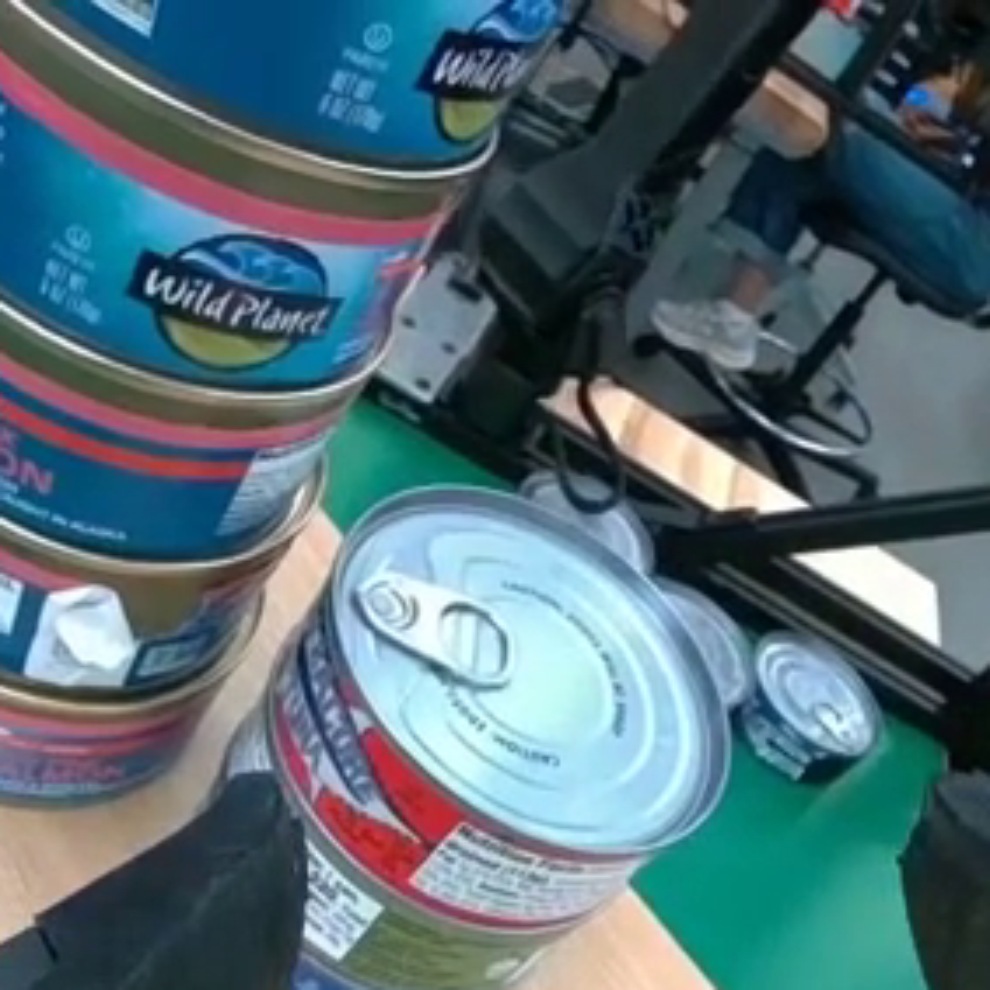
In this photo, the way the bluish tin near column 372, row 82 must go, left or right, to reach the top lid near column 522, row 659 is right.
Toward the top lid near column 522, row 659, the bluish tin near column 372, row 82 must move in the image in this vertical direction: down.
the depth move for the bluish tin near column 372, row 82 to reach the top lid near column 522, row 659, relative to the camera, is farther
